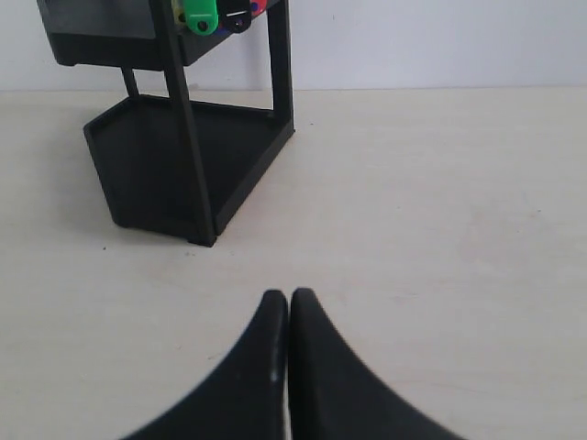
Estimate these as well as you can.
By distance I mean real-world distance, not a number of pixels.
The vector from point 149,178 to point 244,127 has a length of 138 millimetres.
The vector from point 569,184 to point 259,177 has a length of 307 millimetres.
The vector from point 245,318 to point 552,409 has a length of 202 millimetres.
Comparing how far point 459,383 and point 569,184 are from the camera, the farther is point 569,184.
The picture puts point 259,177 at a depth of 475 millimetres.
